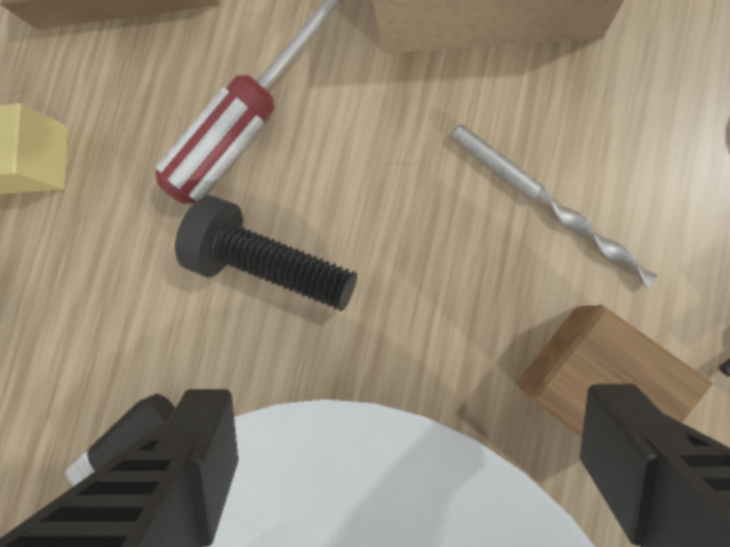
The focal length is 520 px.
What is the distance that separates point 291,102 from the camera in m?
0.212

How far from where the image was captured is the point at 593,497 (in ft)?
0.605

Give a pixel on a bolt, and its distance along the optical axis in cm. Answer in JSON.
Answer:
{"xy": [256, 254], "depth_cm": 18.7}

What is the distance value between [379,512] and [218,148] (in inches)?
5.83

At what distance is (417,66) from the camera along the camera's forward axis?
205 mm

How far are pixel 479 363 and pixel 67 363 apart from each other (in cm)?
17.2

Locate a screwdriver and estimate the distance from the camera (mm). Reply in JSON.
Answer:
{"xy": [238, 113], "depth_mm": 193}

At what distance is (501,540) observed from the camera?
0.176 metres

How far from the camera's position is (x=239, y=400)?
20.6cm

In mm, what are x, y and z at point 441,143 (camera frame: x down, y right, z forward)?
(-51, 30, 201)

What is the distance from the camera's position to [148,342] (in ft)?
0.702

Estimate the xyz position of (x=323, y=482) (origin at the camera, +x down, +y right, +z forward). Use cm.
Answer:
(7.5, -1.5, 19.0)

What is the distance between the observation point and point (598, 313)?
6.13 inches

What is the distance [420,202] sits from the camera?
0.201 m

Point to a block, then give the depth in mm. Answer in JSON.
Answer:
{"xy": [607, 359], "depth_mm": 154}
